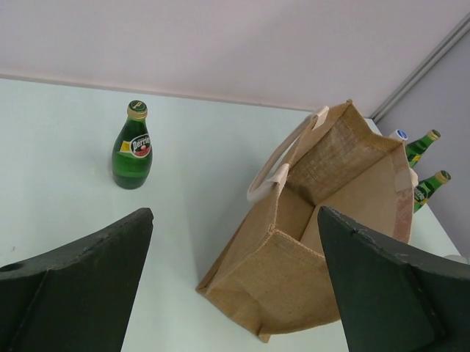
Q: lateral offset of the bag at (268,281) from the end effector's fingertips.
0.041 metres right

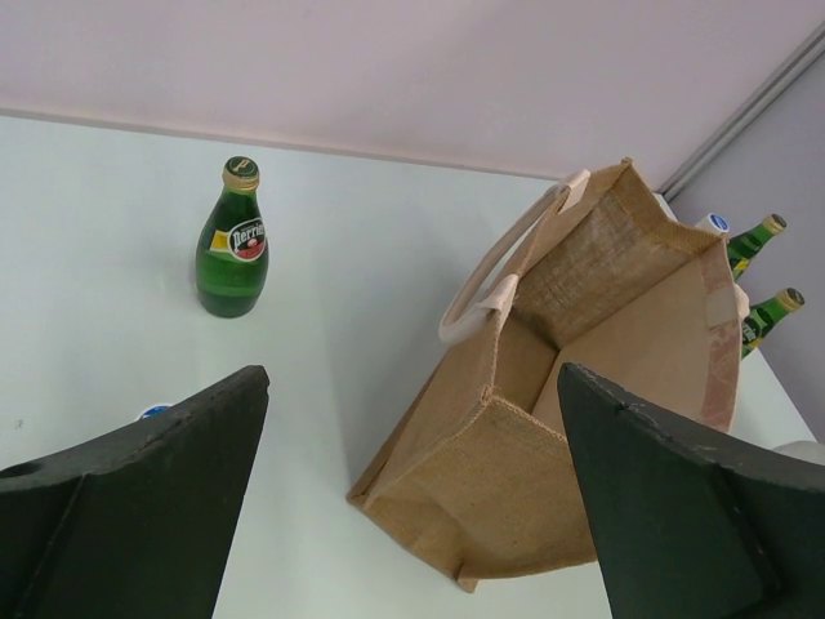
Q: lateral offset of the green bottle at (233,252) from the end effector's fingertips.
0.156 metres left

